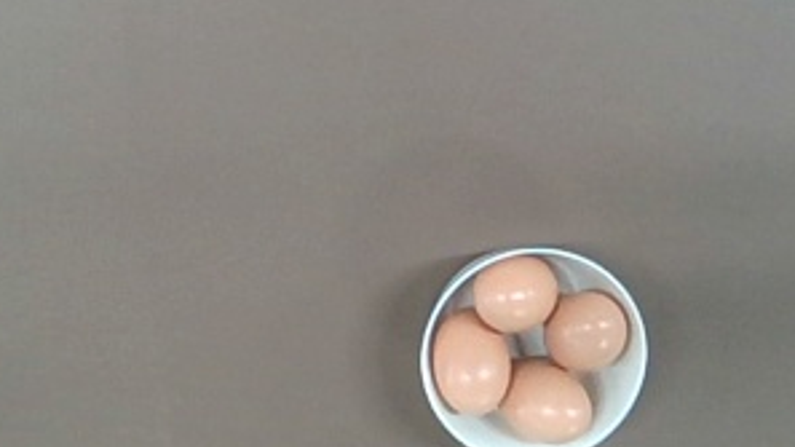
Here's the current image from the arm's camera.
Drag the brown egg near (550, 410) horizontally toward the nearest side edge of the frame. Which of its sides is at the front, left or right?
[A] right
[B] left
[A] right
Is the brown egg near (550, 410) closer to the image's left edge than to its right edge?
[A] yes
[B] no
[B] no
